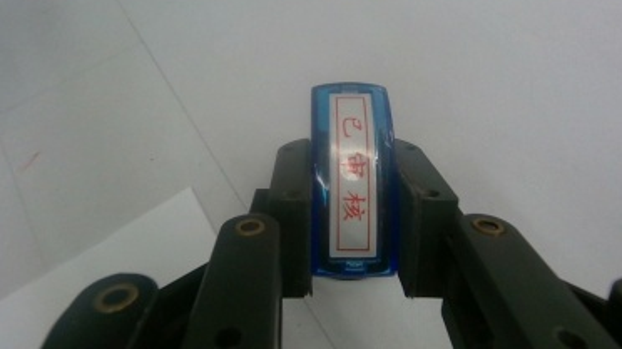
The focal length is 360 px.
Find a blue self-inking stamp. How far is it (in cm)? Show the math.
Pixel: (355, 184)
Endpoints: (354, 84), (354, 278)
Size in pixels = 278 − 84 = 194 px
True size ≈ 5.1 cm
Depth = focal length × true size ÷ size in pixels = 360 × 5.1 ÷ 194 = 9.5 cm
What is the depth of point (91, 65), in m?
0.216
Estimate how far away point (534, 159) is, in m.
0.185
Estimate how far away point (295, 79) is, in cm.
20.9
